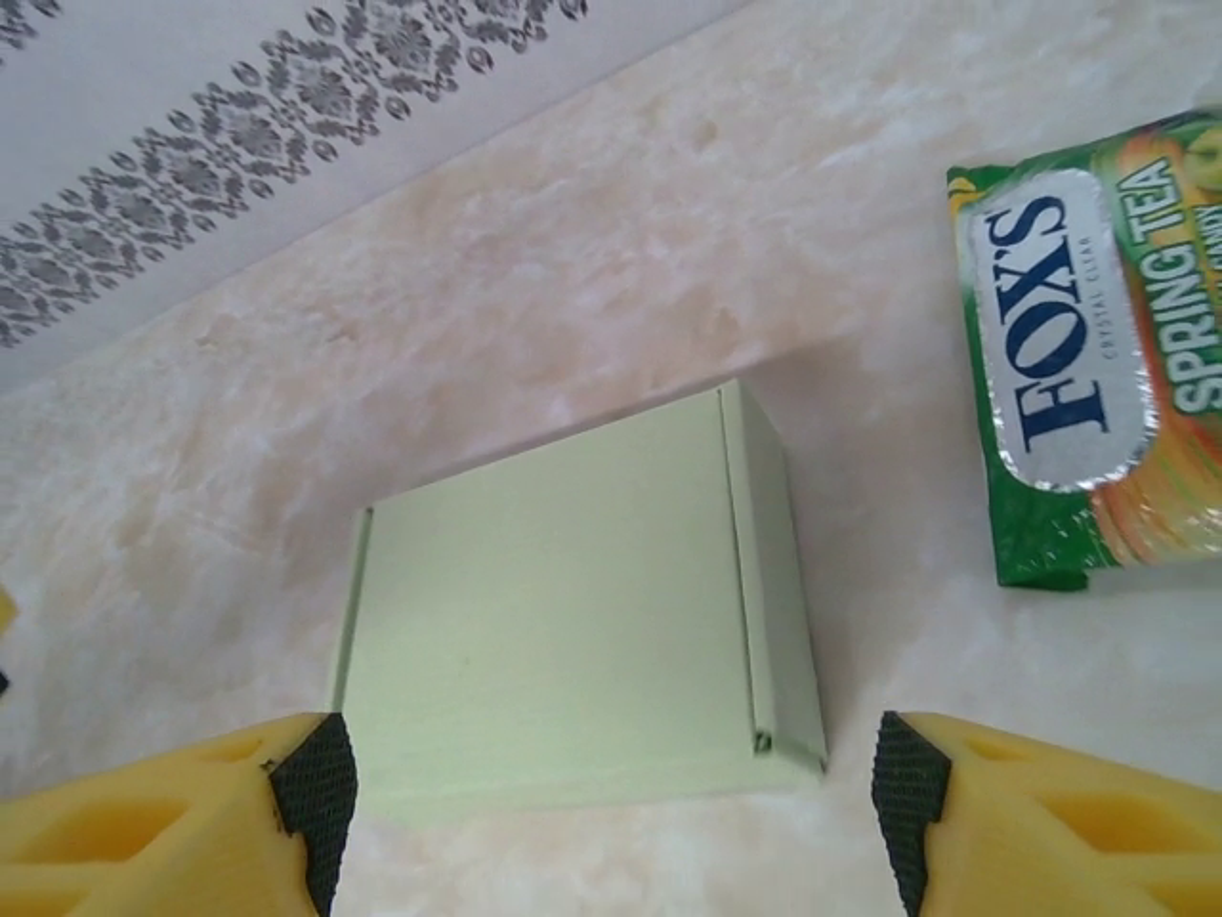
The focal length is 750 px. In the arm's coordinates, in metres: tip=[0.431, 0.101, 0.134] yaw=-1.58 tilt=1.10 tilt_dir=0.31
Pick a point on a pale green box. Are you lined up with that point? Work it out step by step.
Pale green box: pixel (575, 629)
Where the gripper would land if lowered straight down: (876, 839)
Offset right in the picture ≈ -0.061 m
Offset up in the picture ≈ 0.053 m
Picture right, in the arm's axes = (cos(yaw), sin(yaw)) = (cos(-1.58), sin(-1.58)) = (-0.009, -1.000)
Picture up, in the arm's axes = (-sin(yaw), cos(yaw)) = (1.000, -0.009)
Move = offset right × picture right + offset up × picture up = -0.061 × (-0.009, -1.000) + 0.053 × (1.000, -0.009) = (0.054, 0.061) m
Goal = tip + move = (0.431, 0.101) + (0.054, 0.061) = (0.485, 0.162) m
Length of the move = √(0.054² + 0.061²) = 0.081 m
Lined up (within 0.02 m)? 0.081 ≥ 0.02, so no
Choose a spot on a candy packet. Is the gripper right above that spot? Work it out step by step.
Candy packet: pixel (1089, 243)
Where the gripper would land if lowered straight down: (876, 839)
Offset right in the picture ≈ 0.088 m
Offset up in the picture ≈ 0.134 m
Picture right, in the arm's axes = (cos(yaw), sin(yaw)) = (cos(-1.58), sin(-1.58)) = (-0.009, -1.000)
Picture up, in the arm's axes = (-sin(yaw), cos(yaw)) = (1.000, -0.009)
Move = offset right × picture right + offset up × picture up = 0.088 × (-0.009, -1.000) + 0.134 × (1.000, -0.009) = (0.133, -0.089) m
Goal = tip + move = (0.431, 0.101) + (0.133, -0.089) = (0.564, 0.012) m
Length of the move = √(0.133² + (-0.089)²) = 0.160 m
Lined up (within 0.02 m)? 0.160 ≥ 0.02, so no
